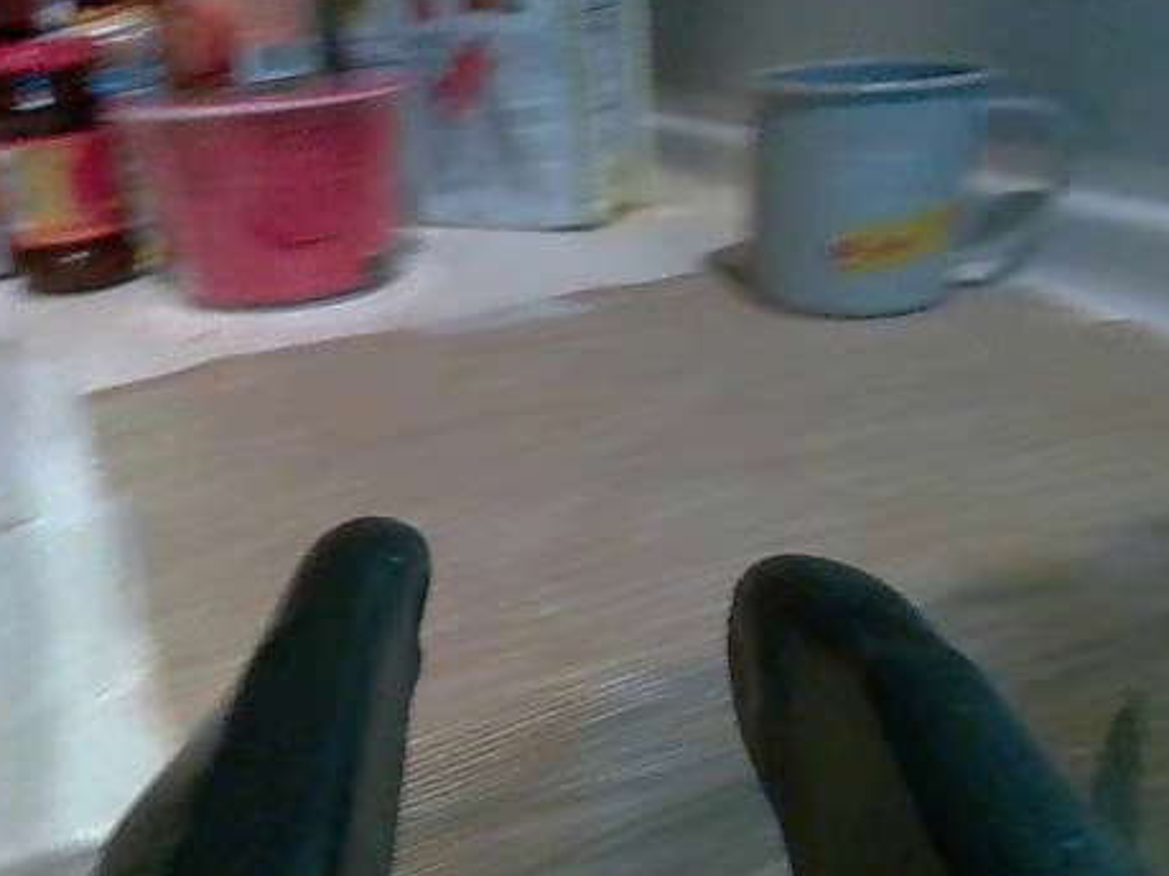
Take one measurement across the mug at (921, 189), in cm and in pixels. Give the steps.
True size: about 12.0 cm
Edge pixels: (755, 189), (1060, 189)
Size in pixels = 1060 - 755 = 305 px
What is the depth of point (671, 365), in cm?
35.2
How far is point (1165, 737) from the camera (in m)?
0.301
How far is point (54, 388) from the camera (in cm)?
37.7
